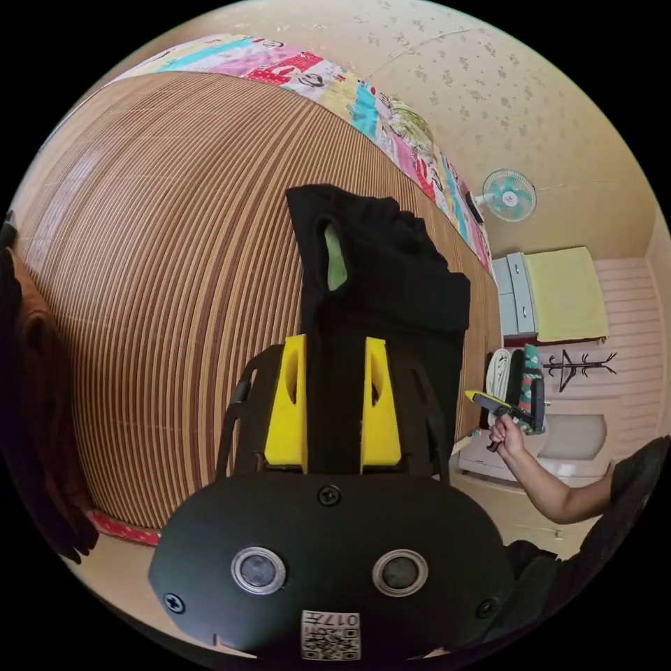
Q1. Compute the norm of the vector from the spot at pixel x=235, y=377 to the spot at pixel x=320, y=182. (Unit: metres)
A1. Estimated: 0.365m.

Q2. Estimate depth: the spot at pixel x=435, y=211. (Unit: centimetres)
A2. 60.4cm or so.

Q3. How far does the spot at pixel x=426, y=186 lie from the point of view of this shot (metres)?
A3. Roughly 0.602m.

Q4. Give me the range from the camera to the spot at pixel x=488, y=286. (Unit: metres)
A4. 0.938m.

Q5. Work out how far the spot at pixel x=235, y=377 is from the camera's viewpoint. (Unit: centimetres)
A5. 21.8cm.

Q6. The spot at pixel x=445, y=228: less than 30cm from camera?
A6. no

